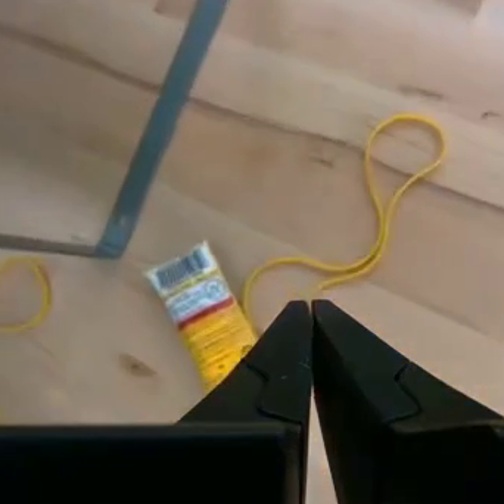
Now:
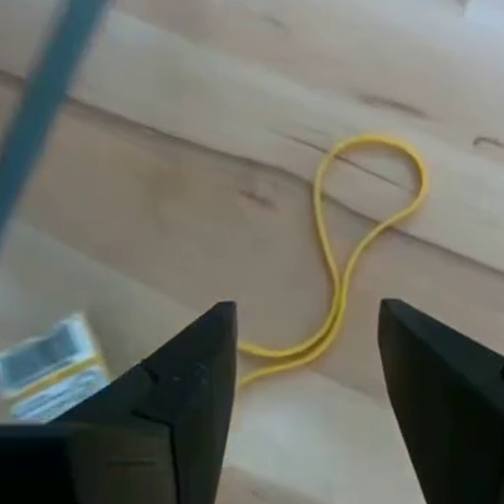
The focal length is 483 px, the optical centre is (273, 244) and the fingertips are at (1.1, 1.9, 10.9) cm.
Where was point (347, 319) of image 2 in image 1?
[389, 245]
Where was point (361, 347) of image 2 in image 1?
[401, 263]
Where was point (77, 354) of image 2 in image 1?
[205, 267]
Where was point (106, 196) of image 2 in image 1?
[218, 164]
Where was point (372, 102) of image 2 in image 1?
[405, 90]
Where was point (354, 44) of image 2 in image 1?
[392, 49]
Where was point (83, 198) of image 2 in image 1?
[202, 166]
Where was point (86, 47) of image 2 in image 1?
[203, 61]
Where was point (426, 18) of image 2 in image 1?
[446, 26]
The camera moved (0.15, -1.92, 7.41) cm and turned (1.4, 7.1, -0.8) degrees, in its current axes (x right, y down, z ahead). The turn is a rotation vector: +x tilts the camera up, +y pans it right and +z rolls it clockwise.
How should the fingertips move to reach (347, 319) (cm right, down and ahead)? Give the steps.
In image 1: (389, 245)
Lens distortion: small
Without the rotation = (389, 245) rotated by (-1.4, -7.1, 0.8) degrees = (327, 258)
Parallax in y = 258 - 319 = -61 px
Pixels from centre = 258 - 244 = 14 px
Depth = (focal length * move down - pixels from centre * move ahead) / parallax = (483 * (-1.92) - 14 * 7.41) / (-61) = (-927.36 - 103.74) / (-61) = -1031.1 / (-61) = 16.9 cm
Right of the camera = (x - centre x) * depth / focal length = (347 - 273) * 16.9 / 483 = 2.6 cm
Down from the camera = (y - centre y) * depth / focal length = (319 - 244) * 16.9 / 483 = 2.6 cm
Offset = (right, down, depth) - fingertips = (2.6, 2.6, 16.9) - (1.1, 1.9, 10.9) = (1.5, 0.7, 6.0) cm
If I closed now, would that point be between the fingertips? no
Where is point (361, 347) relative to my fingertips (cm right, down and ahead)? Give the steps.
In image 1: (401, 263)
Lens distortion: small
Without the rotation = (401, 263) rotated by (-1.4, -7.1, 0.8) degrees = (338, 276)
Parallax in y = 276 - 347 = -71 px
Pixels from centre = 276 - 244 = 32 px
Depth = (focal length * move down - pixels from centre * move ahead) / parallax = (483 * (-1.92) - 32 * 7.41) / (-71) = (-927.36 - 237.12) / (-71) = -1164.48 / (-71) = 16.4 cm
Right of the camera = (x - centre x) * depth / focal length = (361 - 273) * 16.4 / 483 = 3.0 cm
Down from the camera = (y - centre y) * depth / focal length = (347 - 244) * 16.4 / 483 = 3.5 cm
Offset = (right, down, depth) - fingertips = (3.0, 3.5, 16.4) - (1.1, 1.9, 10.9) = (1.9, 1.6, 5.5) cm
If I closed now, would that point be between the fingertips? no
